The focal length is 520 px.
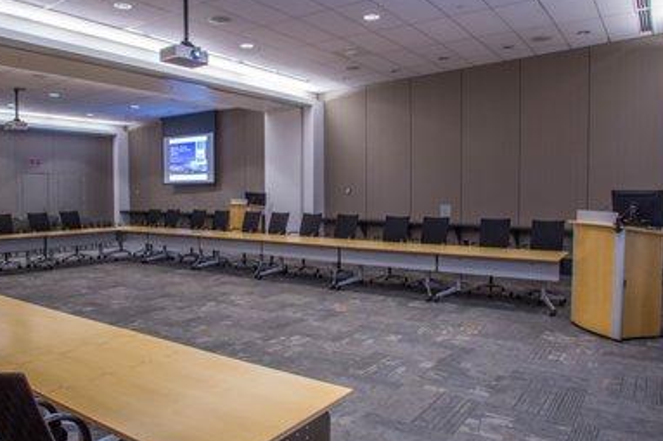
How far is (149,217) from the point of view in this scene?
37.7 feet

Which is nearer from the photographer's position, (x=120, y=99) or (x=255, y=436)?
(x=255, y=436)

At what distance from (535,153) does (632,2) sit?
2.81m

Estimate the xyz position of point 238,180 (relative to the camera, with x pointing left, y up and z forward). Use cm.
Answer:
(218, 92, 1202)

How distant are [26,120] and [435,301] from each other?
1092cm

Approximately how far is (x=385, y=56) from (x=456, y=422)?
5.85 meters

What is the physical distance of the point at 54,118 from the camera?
12.7 m

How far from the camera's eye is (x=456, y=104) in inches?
352

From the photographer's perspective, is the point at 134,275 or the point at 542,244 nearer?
the point at 542,244

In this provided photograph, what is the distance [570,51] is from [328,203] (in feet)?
16.7

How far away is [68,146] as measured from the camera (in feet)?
45.6

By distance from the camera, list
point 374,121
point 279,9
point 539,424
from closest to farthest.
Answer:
point 539,424 < point 279,9 < point 374,121

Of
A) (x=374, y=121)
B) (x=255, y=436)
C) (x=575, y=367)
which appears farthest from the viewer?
(x=374, y=121)

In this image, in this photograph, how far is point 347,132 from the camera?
10330mm

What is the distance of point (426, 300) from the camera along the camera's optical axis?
6.42m

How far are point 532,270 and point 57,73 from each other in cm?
654

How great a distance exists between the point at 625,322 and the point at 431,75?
565 cm

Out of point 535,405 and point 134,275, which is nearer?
point 535,405

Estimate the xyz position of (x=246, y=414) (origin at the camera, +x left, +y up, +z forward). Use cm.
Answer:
(28, -63, 169)

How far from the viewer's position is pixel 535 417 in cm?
316

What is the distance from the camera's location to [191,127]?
12732mm

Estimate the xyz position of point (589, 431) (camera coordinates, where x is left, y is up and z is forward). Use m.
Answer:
(-1.45, -1.19, 2.99)

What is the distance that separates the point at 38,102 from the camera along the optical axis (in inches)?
413
